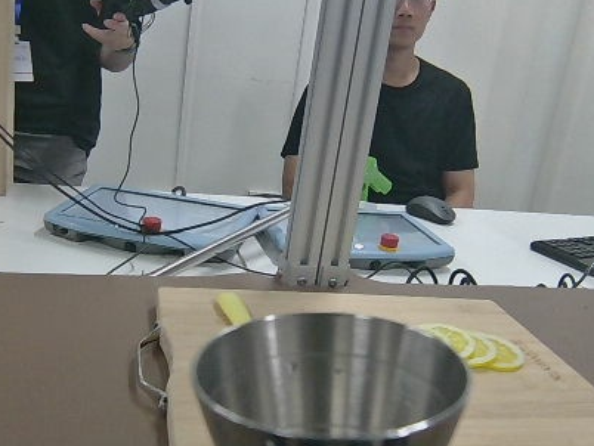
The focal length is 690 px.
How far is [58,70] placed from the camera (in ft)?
4.886

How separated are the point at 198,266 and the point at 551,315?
0.467 m

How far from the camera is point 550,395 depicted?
513 mm

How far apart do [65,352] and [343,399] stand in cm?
40.6

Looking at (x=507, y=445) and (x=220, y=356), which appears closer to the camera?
(x=220, y=356)

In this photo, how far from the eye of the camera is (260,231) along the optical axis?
1045 millimetres

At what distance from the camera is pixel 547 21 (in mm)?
2596

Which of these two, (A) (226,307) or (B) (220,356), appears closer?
(B) (220,356)

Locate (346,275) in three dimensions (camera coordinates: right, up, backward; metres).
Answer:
(0.049, -0.052, -0.684)

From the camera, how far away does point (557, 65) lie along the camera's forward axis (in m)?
2.566

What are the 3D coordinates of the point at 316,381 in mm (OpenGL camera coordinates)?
(4, -34, -146)

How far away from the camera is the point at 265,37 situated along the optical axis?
2.515 meters

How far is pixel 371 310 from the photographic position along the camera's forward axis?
614mm

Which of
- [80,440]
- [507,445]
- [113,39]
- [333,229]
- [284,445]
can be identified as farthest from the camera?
[113,39]

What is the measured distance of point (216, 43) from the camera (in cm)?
247.1

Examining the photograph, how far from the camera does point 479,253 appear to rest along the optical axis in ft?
4.055

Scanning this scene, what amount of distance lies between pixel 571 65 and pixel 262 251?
187.3 cm

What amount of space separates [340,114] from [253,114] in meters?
1.992

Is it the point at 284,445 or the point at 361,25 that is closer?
the point at 284,445

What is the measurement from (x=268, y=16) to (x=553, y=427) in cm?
222.5

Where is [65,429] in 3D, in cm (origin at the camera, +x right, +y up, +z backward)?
(-14.2, -12.7, -41.6)

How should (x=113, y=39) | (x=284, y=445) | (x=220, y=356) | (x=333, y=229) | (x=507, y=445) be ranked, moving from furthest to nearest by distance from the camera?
1. (x=113, y=39)
2. (x=333, y=229)
3. (x=507, y=445)
4. (x=220, y=356)
5. (x=284, y=445)

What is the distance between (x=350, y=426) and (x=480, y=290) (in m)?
0.639
